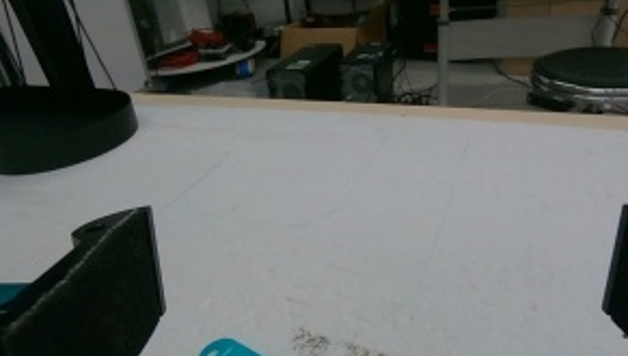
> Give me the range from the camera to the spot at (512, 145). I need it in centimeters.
37.4 centimeters.
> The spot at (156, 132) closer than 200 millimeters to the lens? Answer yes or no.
No.
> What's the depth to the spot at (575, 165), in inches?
13.2 inches.
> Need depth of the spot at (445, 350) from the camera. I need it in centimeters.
20.8 centimeters.
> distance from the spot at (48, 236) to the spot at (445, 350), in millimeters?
289 millimeters.
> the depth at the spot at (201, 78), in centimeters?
303.7 centimeters.
